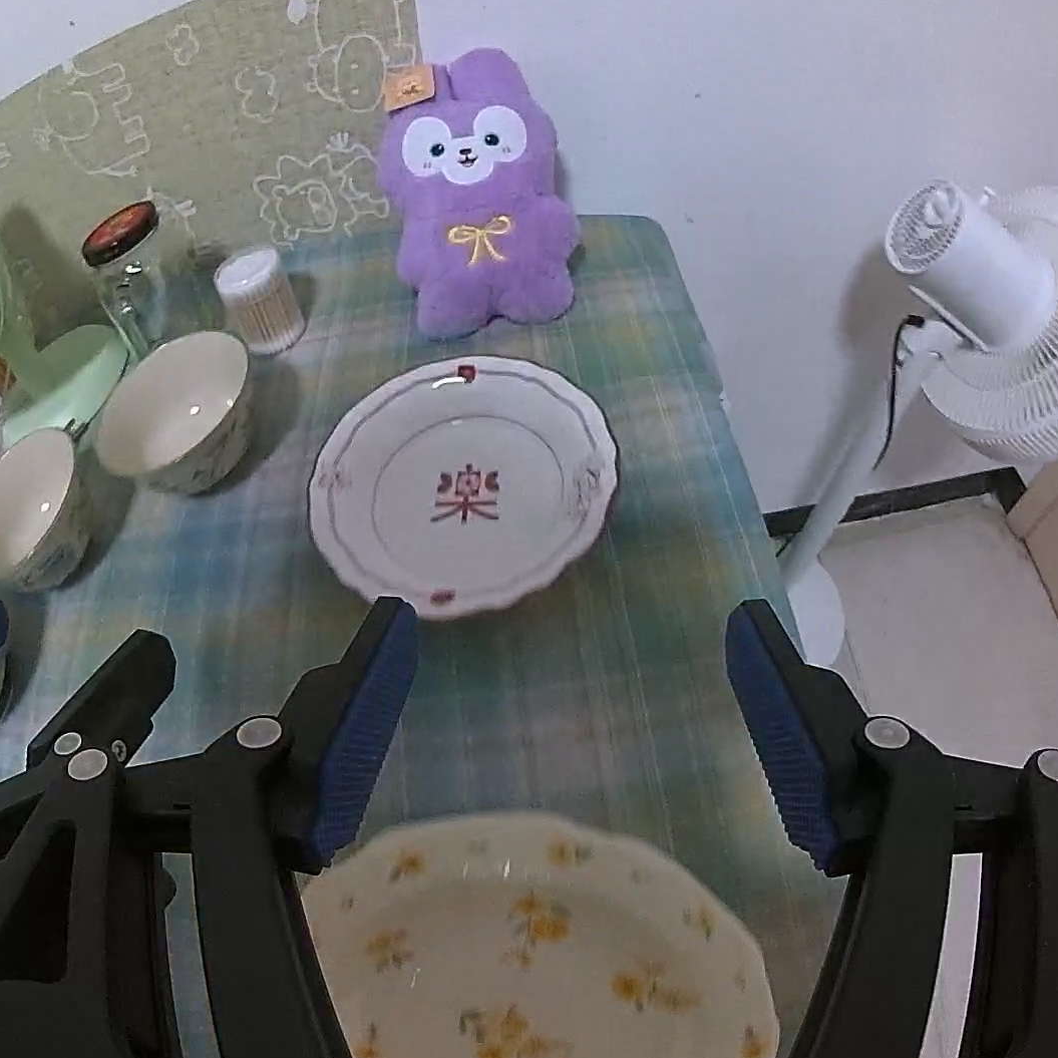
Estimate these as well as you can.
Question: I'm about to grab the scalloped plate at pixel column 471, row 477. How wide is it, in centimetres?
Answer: 17.6 cm

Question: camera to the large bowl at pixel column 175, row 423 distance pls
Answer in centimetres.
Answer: 38.2 cm

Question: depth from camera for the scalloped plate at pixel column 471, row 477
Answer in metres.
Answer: 0.370 m

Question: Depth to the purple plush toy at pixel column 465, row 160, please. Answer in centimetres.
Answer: 40.0 cm

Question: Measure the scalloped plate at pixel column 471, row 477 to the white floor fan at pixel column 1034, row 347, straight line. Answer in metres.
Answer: 0.497 m

